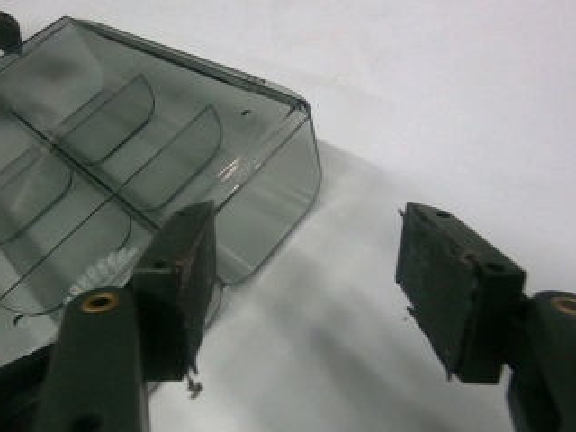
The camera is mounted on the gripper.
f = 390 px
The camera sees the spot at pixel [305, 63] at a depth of 22.4 cm.
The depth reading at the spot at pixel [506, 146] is 16.4 cm.
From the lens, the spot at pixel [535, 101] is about 17.4 cm away.
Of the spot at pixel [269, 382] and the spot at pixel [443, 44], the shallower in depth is the spot at pixel [269, 382].
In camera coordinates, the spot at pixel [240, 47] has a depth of 24.9 cm.
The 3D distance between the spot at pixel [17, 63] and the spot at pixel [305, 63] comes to 15.9 cm.
